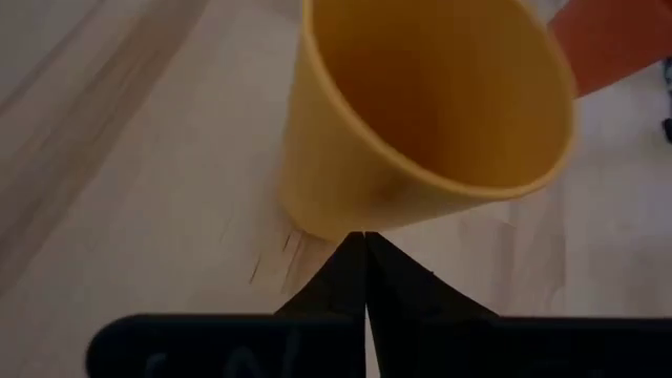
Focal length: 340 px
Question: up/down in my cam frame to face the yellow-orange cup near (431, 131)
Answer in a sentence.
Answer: Seen from the hand camera, aiming at the yellow-orange cup near (431, 131) calls for a shift up.

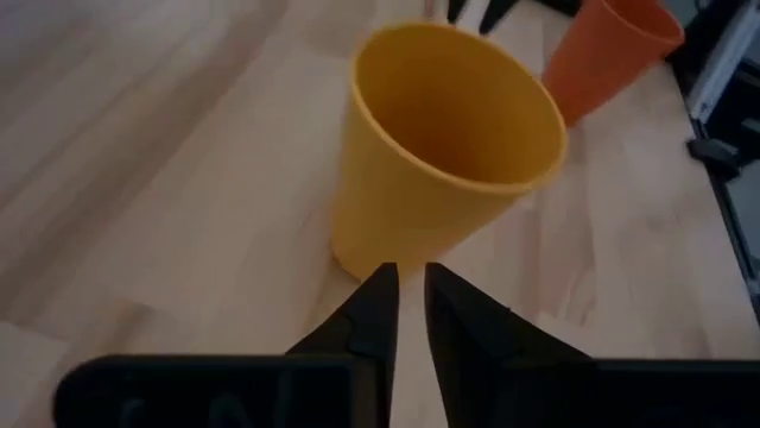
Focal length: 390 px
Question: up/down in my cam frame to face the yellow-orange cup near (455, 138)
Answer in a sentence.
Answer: Seen from the hand camera, aiming at the yellow-orange cup near (455, 138) calls for a shift up.

